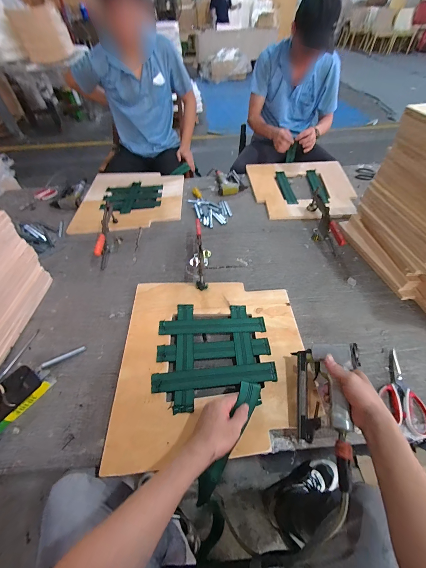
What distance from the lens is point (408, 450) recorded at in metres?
0.354

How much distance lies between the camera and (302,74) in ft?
3.816

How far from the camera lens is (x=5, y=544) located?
0.772 meters

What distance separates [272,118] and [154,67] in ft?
2.212

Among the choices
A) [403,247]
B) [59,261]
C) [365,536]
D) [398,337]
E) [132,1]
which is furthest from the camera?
[132,1]

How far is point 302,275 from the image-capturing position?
790 mm

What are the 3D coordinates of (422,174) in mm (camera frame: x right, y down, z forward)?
(555, -290, 623)

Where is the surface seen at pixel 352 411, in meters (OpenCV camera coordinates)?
(0.266, 0.244, 0.450)

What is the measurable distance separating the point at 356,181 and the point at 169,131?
3.531 feet

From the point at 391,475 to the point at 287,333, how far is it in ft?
1.083

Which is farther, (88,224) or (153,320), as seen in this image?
(88,224)

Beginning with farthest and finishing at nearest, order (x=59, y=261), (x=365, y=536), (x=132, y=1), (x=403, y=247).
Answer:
1. (x=132, y=1)
2. (x=59, y=261)
3. (x=403, y=247)
4. (x=365, y=536)

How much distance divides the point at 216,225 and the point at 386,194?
0.582 meters

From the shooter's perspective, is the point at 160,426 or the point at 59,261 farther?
the point at 59,261

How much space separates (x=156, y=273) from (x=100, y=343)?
11.41 inches

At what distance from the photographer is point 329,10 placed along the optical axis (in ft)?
3.000

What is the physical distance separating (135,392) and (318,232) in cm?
83.7

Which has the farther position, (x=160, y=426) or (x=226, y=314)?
(x=226, y=314)

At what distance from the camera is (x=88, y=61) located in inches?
42.56

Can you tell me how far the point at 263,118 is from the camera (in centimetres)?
137.2

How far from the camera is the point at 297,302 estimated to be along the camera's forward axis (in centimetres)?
71.9

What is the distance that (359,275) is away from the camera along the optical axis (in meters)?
0.775

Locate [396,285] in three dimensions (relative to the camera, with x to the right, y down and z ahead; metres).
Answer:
(0.565, 0.005, 0.723)
